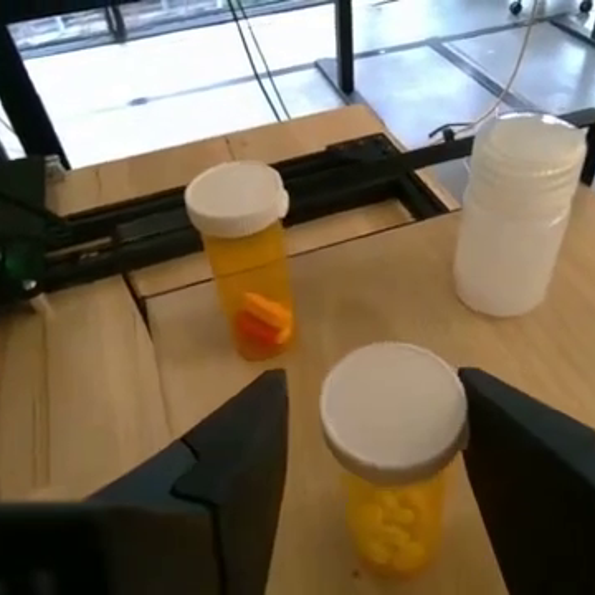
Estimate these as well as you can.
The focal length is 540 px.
the white bottle at pixel column 514, row 210 width across (centimetres) = 3
the white-capped amber bottle at pixel column 394, row 455 distance to camera (centimetres) = 9
the white bottle at pixel column 514, row 210 depth value (centimetres) = 16
